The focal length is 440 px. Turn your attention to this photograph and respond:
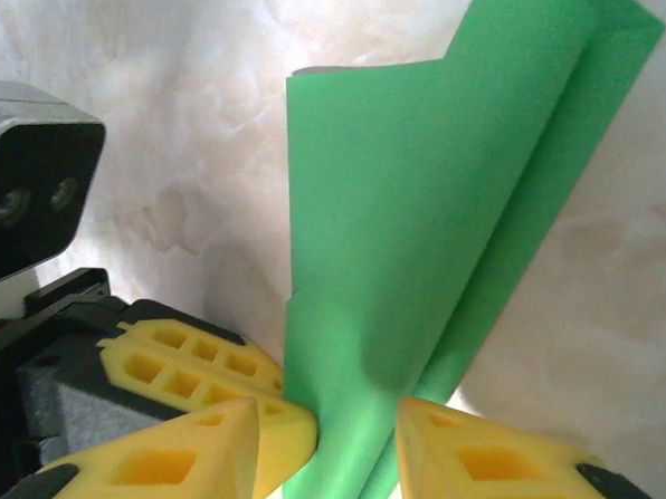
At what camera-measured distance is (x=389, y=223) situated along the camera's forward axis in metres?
0.100

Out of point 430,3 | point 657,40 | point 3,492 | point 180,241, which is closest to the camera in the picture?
point 657,40

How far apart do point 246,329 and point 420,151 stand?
0.092m

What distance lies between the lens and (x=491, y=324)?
3.53 inches

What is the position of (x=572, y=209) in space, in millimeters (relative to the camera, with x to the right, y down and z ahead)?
(41, -7, 76)

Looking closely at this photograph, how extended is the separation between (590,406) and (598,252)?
2.9cm

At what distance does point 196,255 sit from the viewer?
0.167 metres

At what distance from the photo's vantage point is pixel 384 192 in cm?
10.0

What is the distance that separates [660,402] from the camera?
2.83 inches

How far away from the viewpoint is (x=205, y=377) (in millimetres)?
122

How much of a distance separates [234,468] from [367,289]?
0.169 feet

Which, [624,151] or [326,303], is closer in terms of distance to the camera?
[624,151]

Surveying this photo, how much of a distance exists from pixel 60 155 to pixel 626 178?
0.125 meters

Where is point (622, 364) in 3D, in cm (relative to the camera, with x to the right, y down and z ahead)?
(4.9, 2.0, 7.5)

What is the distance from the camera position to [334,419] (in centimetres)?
12.2

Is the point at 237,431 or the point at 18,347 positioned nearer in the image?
the point at 237,431

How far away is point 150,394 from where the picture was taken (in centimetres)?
10.8
